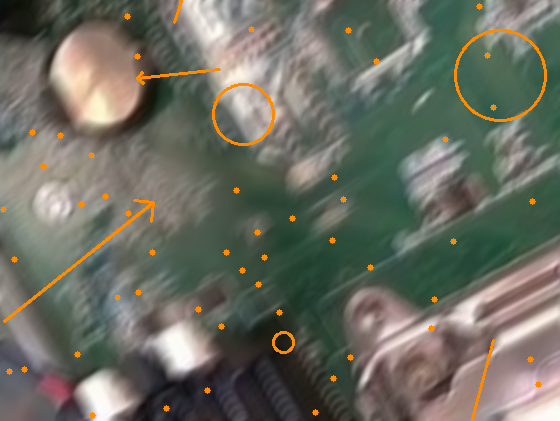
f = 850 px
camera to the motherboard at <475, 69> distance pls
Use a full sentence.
Looking through the camera, the motherboard at <475, 69> is about 5.9 in away.
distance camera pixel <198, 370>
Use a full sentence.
In this image, the depth of pixel <198, 370> is roughly 6.2 in.
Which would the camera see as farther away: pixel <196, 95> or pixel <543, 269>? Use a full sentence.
Of pixel <196, 95> and pixel <543, 269>, the more remote from the camera is pixel <196, 95>.
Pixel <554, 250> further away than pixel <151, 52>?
No
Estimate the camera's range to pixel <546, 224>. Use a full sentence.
The camera sees pixel <546, 224> at a depth of 5.8 in.
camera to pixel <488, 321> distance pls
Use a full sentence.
Pixel <488, 321> appears at a camera distance of 5.8 in.
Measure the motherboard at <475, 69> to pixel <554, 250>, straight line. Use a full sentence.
The segment joining the motherboard at <475, 69> and pixel <554, 250> has a length of 1.4 in.
